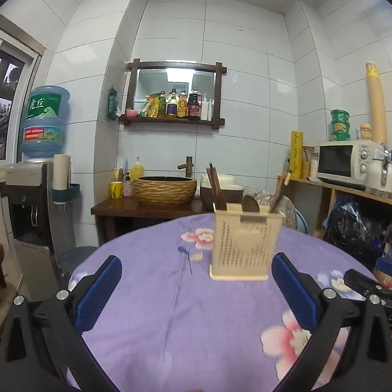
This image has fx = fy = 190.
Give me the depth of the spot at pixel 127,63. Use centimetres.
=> 113 centimetres.
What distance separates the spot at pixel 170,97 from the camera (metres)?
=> 1.20 metres.
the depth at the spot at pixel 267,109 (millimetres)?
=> 1341 millimetres.
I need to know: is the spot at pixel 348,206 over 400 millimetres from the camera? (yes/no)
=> Yes.
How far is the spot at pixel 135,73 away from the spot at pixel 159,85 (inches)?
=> 9 inches.
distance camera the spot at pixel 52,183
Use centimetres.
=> 69 centimetres.
